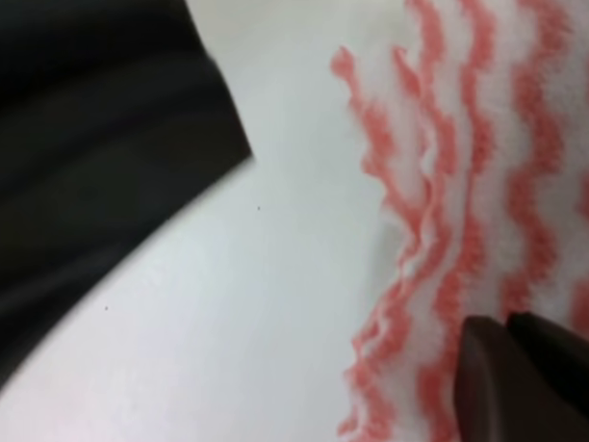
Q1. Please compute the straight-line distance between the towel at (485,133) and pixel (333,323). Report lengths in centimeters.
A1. It's about 6.7 cm.

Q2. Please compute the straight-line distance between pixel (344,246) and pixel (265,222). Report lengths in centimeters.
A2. It's about 3.0 cm.

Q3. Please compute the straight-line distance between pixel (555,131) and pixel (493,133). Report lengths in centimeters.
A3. It's about 1.3 cm.

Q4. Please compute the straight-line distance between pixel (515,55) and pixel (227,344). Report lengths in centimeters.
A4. It's about 12.3 cm.

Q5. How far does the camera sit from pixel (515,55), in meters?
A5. It's about 0.133 m away.

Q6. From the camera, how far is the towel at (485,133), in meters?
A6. Estimated at 0.136 m.

